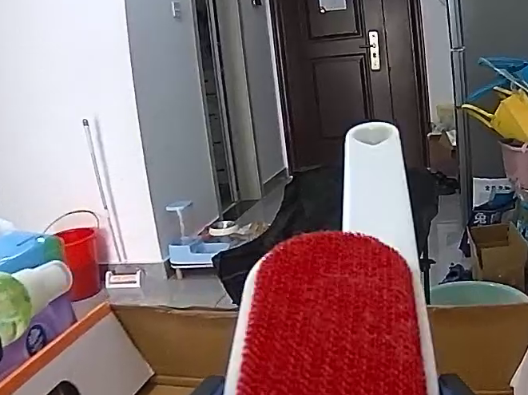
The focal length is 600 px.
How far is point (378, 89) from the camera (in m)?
4.52
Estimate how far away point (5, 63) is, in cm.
263.9
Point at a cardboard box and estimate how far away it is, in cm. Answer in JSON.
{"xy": [501, 250], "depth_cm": 212.9}
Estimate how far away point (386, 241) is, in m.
0.18
